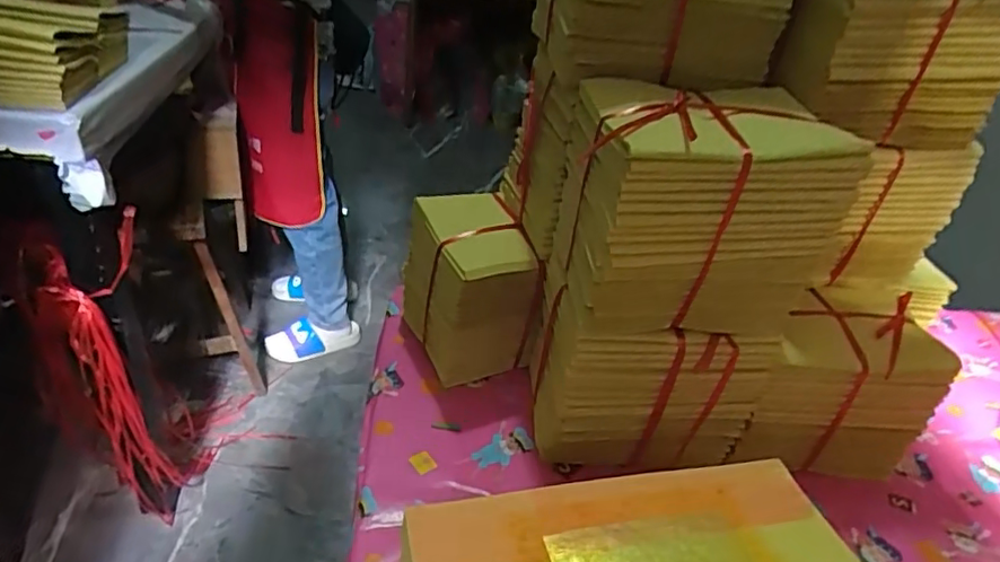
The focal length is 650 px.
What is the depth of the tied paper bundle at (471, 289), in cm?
63.5
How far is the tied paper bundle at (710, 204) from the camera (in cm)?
47.7
